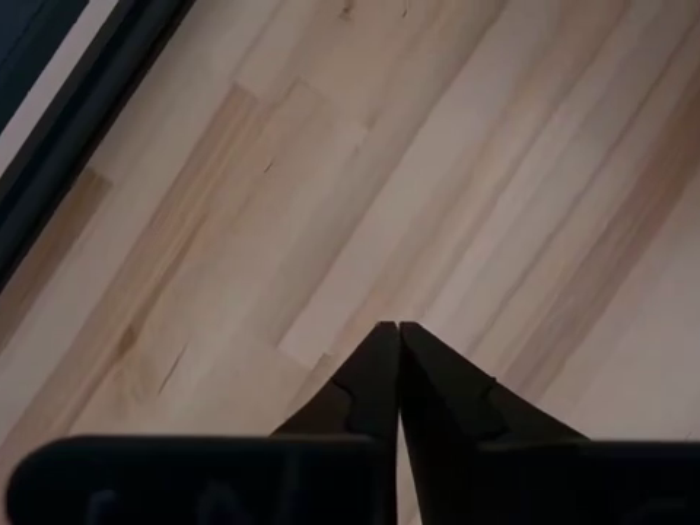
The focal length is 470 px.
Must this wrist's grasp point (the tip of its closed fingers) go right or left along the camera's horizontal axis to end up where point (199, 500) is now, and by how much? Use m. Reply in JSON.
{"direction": "left", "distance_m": 0.024}

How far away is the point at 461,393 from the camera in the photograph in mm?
70

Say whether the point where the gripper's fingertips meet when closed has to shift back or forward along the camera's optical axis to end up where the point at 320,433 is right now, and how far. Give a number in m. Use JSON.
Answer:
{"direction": "back", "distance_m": 0.050}

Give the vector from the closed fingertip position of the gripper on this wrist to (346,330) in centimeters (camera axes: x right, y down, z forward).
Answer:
(-1.4, 1.7, 14.6)

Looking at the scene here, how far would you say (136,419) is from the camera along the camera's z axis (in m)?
0.250

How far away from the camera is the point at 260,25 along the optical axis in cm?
24.6

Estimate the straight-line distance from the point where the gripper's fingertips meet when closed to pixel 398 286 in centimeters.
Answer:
14.8

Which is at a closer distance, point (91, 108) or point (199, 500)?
point (199, 500)

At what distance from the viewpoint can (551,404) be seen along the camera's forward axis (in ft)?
0.872

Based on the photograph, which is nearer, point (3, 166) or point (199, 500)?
point (199, 500)

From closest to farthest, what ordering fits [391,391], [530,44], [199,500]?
[199,500] < [391,391] < [530,44]

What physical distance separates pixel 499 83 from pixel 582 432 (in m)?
0.203

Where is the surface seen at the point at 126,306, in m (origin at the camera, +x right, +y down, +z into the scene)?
(-0.116, 0.023, 0.247)

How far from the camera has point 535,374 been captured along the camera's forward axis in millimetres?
264

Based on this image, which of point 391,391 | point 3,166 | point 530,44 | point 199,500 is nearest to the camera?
point 199,500

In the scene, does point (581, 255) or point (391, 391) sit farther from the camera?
point (581, 255)

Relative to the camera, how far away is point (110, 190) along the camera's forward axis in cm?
24.4

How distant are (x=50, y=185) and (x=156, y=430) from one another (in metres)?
0.135

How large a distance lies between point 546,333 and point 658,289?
0.072m

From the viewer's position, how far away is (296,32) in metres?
0.247

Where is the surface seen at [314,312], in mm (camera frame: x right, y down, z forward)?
(-19, 27, 254)

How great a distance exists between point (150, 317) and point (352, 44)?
0.178 meters

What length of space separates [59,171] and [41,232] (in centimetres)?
3.5

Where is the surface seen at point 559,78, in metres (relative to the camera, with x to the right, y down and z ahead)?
(0.115, -0.101, 0.256)

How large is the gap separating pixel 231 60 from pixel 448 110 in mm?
117

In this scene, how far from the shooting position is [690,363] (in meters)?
0.271

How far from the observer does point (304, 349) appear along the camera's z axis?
254mm
